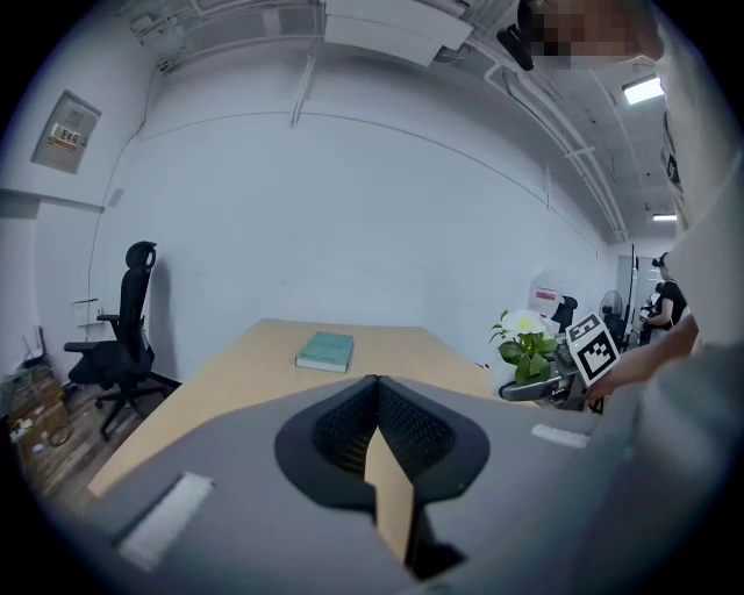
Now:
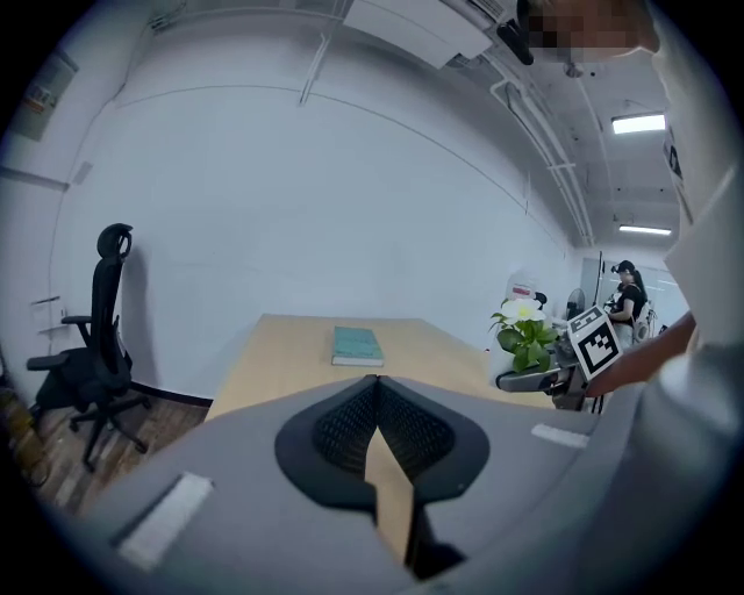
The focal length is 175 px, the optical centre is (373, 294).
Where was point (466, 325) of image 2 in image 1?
[481, 335]
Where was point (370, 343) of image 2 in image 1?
[342, 349]
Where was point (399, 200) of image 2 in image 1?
[394, 204]
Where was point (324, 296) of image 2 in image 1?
[320, 303]
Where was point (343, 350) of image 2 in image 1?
[308, 353]
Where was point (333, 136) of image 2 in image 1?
[323, 150]
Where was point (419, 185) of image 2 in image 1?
[415, 187]
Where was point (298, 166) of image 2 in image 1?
[292, 182]
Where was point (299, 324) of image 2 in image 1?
[289, 328]
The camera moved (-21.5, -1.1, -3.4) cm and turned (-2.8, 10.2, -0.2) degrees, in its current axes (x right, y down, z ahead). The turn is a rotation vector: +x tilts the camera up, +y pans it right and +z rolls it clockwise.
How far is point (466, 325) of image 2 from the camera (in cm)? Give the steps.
In image 1: (481, 335)
Lens distortion: too large to triangulate
Estimated depth ≈ 151.5 cm
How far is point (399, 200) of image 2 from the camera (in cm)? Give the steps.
In image 1: (394, 204)
Lens distortion: too large to triangulate
Estimated depth ≈ 103.9 cm
